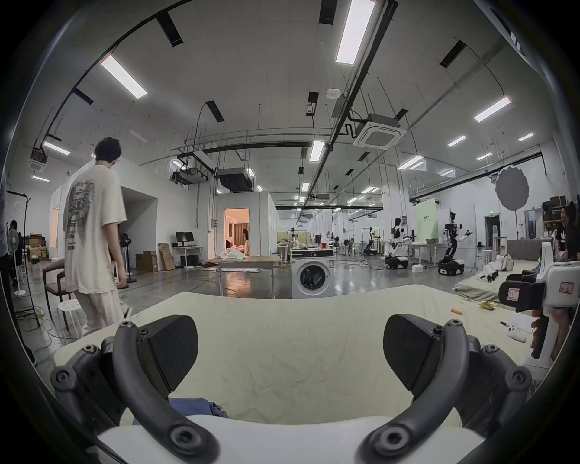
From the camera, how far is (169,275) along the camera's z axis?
13.005 ft

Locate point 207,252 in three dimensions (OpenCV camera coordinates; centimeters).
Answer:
(-332.1, 81.6, 630.3)

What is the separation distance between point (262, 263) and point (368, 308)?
1.594m

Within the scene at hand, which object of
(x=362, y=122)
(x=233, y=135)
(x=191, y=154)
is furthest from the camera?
(x=233, y=135)

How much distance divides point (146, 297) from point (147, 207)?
3711mm

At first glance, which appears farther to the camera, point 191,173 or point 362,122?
point 191,173

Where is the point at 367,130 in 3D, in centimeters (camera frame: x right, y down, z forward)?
(167.2, -222.4, 305.2)

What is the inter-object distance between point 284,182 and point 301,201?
1.499 m

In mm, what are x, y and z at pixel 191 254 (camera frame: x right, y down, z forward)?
(-3880, 859, 5957)

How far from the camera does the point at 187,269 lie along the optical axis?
515.4cm

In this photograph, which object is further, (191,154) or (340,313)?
(191,154)

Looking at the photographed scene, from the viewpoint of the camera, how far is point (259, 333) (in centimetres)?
67.5

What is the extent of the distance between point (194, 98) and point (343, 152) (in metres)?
6.973

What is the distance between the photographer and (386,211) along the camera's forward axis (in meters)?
6.950

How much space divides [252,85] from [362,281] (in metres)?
6.029

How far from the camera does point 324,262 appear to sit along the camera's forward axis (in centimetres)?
224.3

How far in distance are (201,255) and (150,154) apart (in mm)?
5661

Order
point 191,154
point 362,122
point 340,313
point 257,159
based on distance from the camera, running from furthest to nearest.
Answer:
point 257,159 > point 191,154 > point 362,122 > point 340,313

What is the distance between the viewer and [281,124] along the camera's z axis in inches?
223.36

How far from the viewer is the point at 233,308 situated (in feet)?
3.117

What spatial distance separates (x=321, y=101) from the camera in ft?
14.585

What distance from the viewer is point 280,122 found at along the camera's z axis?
5531 mm

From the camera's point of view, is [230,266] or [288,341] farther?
[230,266]
